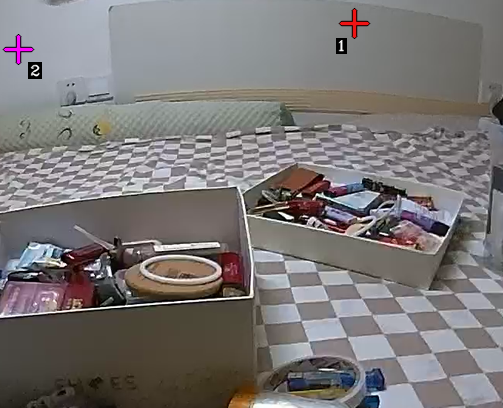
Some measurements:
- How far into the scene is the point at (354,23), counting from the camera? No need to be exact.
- 1.4 meters.
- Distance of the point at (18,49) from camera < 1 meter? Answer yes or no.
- No.
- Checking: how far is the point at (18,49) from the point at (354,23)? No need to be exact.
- 1.0 meters.
